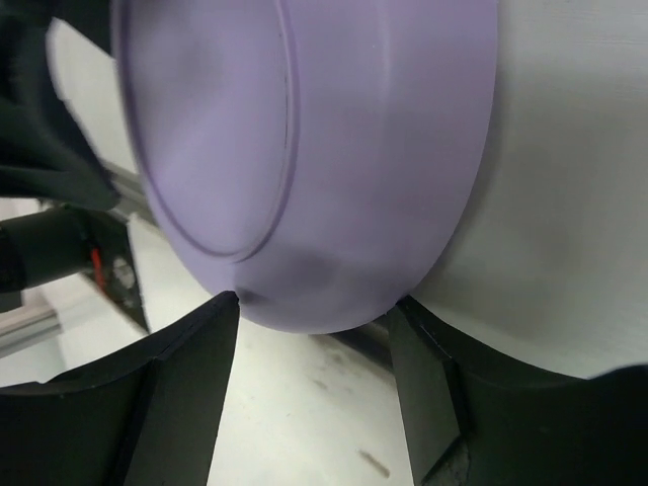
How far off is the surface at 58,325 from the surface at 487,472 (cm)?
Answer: About 75.8 centimeters apart.
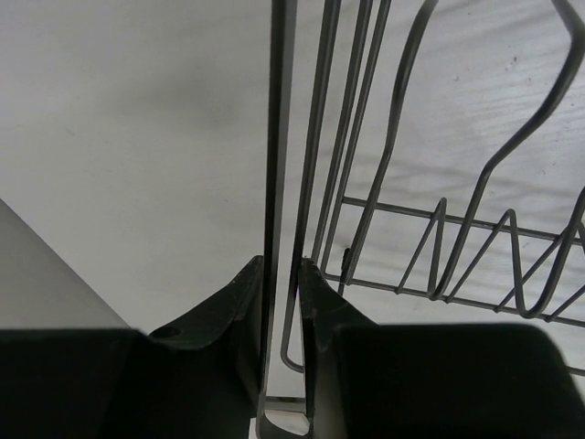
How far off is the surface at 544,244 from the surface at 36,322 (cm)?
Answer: About 45.1 centimeters apart.
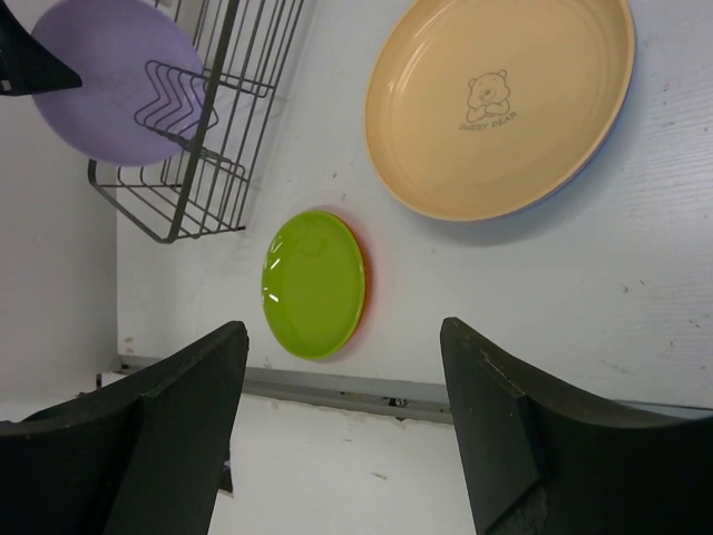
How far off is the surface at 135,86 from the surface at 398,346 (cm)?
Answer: About 45.6 centimeters apart.
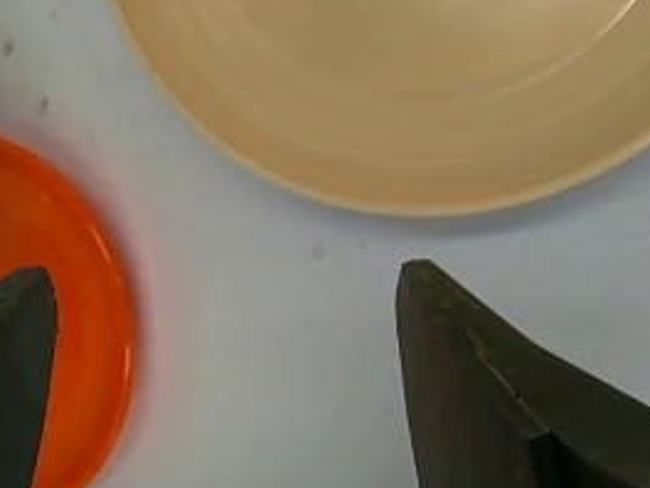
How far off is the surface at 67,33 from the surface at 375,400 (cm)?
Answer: About 17.1 centimeters apart.
